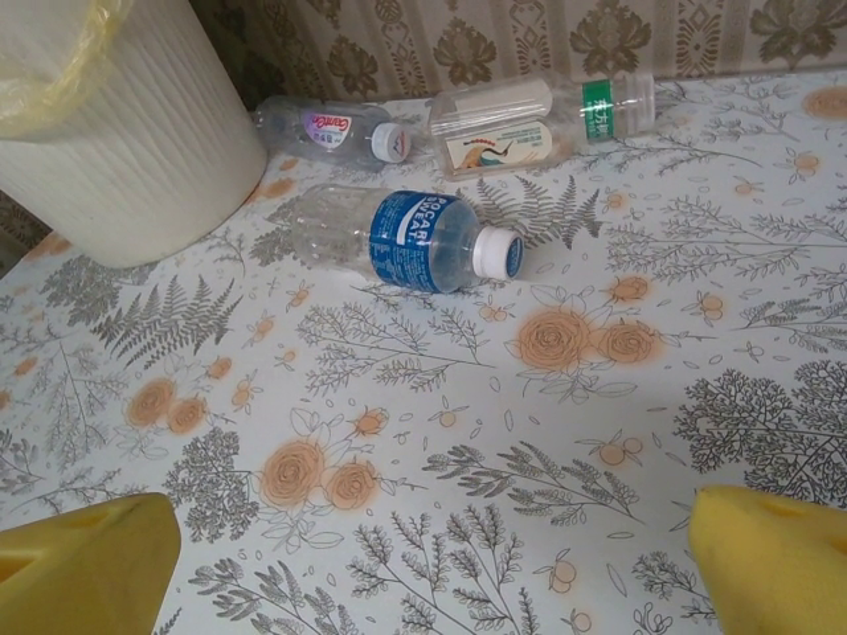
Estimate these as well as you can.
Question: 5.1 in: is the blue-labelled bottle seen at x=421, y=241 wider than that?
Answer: No.

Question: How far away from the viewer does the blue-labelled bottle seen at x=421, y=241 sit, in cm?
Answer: About 31.0 cm from the camera.

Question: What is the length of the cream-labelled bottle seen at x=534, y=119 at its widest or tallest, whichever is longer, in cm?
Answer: I make the cream-labelled bottle seen at x=534, y=119 about 15.8 cm.

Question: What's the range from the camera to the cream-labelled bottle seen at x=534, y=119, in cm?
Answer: Roughly 37.2 cm from the viewpoint.

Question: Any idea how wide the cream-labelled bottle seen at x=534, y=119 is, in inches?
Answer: 2.7 in or so.

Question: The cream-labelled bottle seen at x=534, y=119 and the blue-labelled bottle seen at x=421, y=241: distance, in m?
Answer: ~0.141 m

